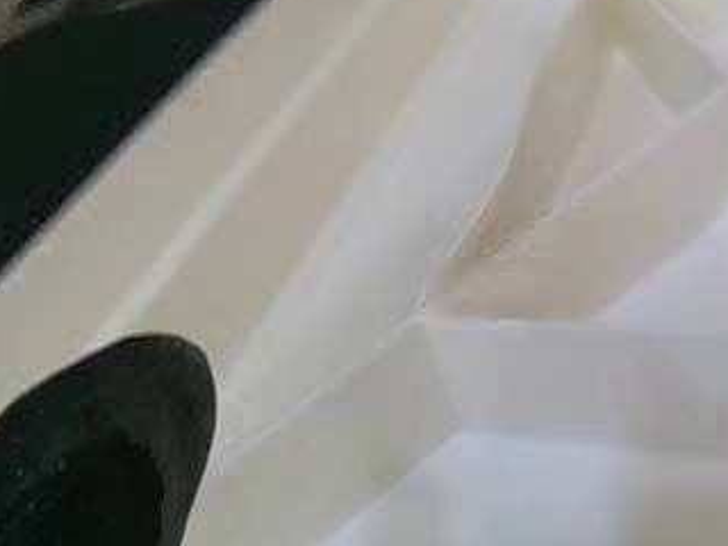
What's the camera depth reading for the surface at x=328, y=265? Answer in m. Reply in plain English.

The surface at x=328, y=265 lies at roughly 0.227 m from the camera.

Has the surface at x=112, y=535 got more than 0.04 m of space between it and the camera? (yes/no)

yes

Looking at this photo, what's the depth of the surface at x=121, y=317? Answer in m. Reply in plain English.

The surface at x=121, y=317 appears at a camera distance of 0.208 m.

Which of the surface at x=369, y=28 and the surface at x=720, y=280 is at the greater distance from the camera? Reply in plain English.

Between the surface at x=369, y=28 and the surface at x=720, y=280, the more distant from the lens is the surface at x=369, y=28.

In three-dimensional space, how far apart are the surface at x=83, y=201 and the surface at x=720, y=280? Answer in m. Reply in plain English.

Measured point to point, the surface at x=83, y=201 and the surface at x=720, y=280 are 0.135 m apart.

